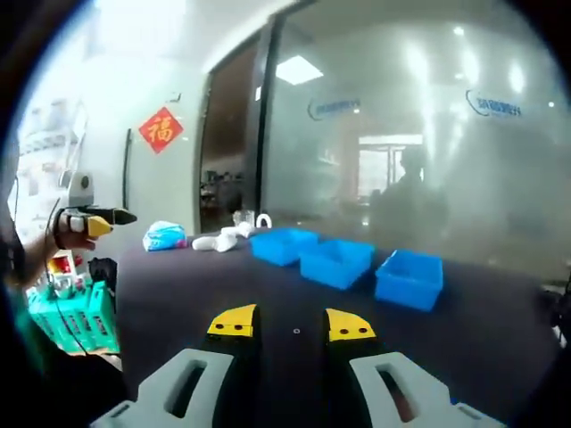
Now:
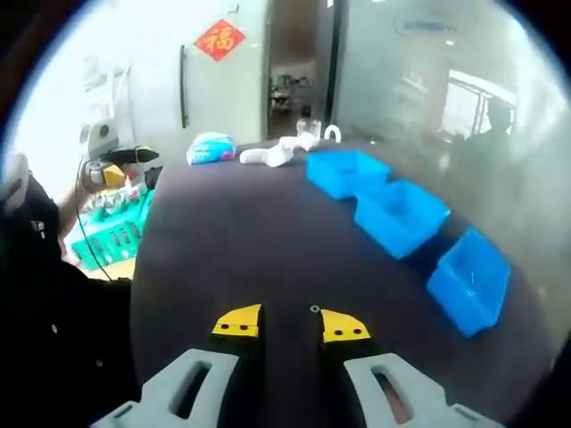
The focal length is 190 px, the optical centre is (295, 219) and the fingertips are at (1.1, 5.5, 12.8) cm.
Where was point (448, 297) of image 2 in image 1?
[396, 293]
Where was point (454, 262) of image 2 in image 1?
[391, 269]
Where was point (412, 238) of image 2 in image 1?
[350, 267]
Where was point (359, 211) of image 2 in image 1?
[304, 266]
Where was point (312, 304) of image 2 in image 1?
[294, 327]
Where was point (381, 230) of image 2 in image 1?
[325, 273]
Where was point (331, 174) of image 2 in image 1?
[275, 245]
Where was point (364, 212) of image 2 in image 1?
[308, 265]
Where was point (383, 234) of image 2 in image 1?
[327, 276]
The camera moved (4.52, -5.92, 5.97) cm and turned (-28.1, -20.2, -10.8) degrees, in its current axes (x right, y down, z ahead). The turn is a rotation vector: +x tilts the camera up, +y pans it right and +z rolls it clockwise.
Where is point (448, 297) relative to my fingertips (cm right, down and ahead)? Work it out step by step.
Same point in image 1: (396, 293)
Lens distortion: too large to triangulate
Estimated depth ≈ 16.7 cm
Right of the camera ≈ 19.4 cm
Down from the camera ≈ 9.9 cm
Offset = (right, down, depth) − fingertips = (19.4, 9.9, 16.7) − (1.1, 5.5, 12.8) = (18.3, 4.4, 3.9) cm
Between the fingers? no
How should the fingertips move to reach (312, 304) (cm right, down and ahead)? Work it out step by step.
Same point in image 1: (294, 327)
Lens distortion: too large to triangulate
Estimated depth ≈ 18.9 cm
Right of the camera ≈ 1.8 cm
Down from the camera ≈ 9.1 cm
Offset = (right, down, depth) − fingertips = (1.8, 9.1, 18.9) − (1.1, 5.5, 12.8) = (0.7, 3.6, 6.1) cm
Between the fingers? no
